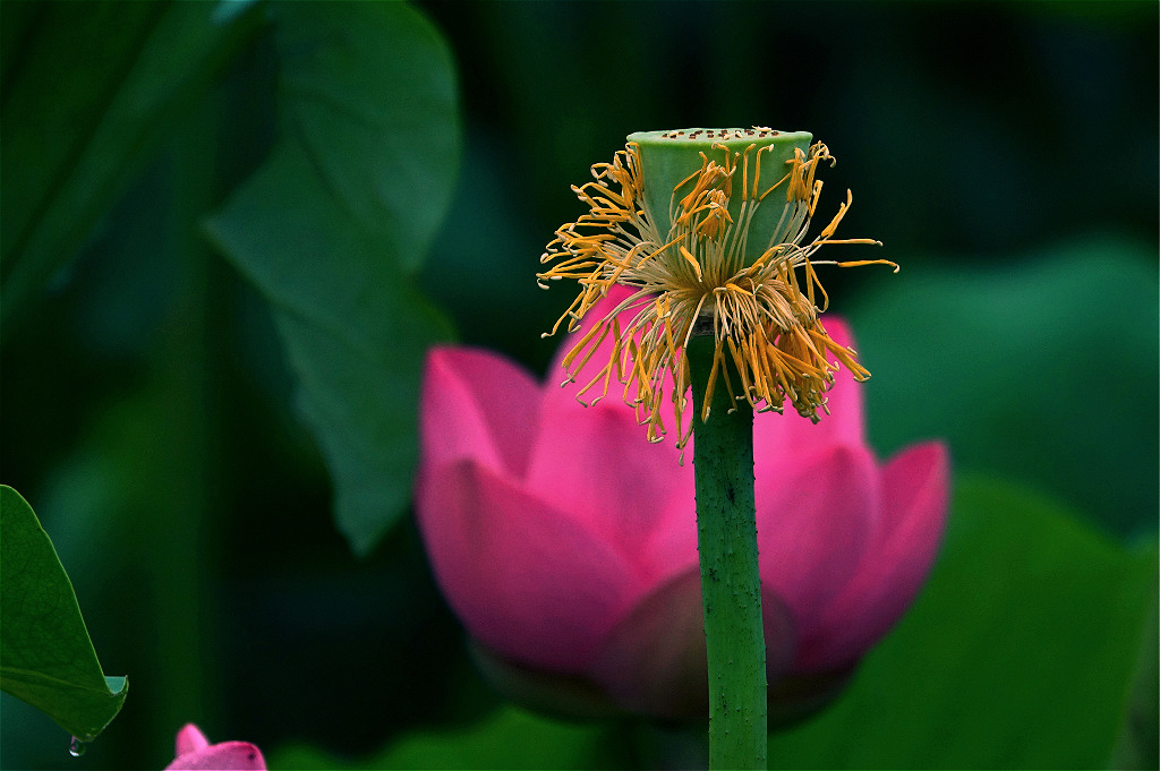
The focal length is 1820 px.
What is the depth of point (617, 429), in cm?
57.8
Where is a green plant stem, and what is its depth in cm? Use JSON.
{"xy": [727, 570], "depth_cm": 38.3}
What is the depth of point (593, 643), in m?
0.56
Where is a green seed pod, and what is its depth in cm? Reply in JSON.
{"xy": [741, 186], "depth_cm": 40.4}
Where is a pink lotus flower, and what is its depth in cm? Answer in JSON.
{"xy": [629, 539], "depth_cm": 58.3}
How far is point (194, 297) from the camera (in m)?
0.85
